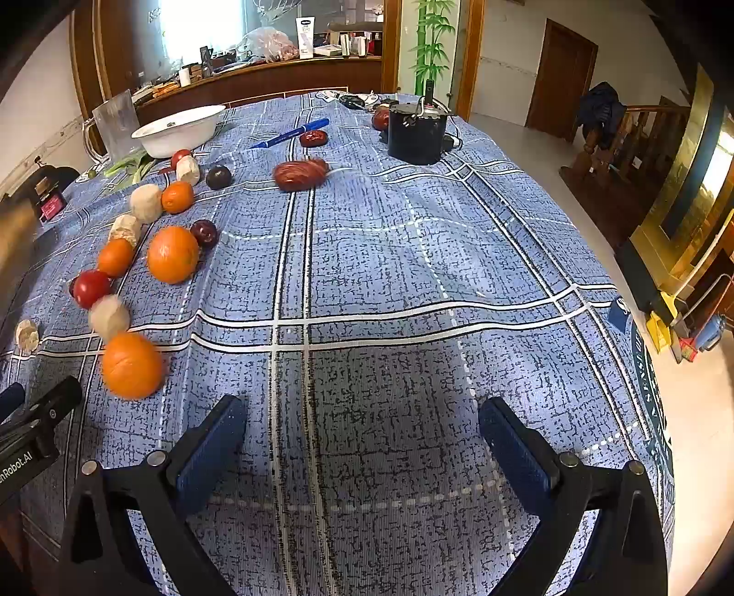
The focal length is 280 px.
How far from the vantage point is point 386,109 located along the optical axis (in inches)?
12.85

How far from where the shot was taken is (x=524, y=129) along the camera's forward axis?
2923mm

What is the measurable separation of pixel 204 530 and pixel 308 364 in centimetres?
9.1

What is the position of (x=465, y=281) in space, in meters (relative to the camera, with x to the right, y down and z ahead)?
(0.059, -0.020, 0.153)

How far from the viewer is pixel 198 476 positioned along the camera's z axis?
0.206 ft

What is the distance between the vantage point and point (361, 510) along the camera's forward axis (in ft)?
0.287

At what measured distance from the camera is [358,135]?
0.291 m

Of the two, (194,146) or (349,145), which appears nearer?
(349,145)

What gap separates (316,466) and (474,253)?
0.477ft

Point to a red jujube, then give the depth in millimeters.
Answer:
(301, 174), 200 millimeters

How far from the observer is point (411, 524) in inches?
3.28

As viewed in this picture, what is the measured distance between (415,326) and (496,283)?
0.199ft

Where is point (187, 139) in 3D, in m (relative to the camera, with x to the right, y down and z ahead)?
(-0.241, -0.243, 0.273)

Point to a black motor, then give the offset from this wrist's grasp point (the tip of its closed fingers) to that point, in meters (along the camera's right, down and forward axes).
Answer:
(418, 133), offset (0.050, -0.205, 0.087)

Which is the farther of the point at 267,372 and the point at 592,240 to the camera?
the point at 592,240

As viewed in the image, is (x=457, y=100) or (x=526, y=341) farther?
(x=457, y=100)

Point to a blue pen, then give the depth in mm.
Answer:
(294, 133), 295 mm

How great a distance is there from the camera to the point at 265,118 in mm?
356

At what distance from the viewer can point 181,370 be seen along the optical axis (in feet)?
0.390

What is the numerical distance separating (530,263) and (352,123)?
306mm
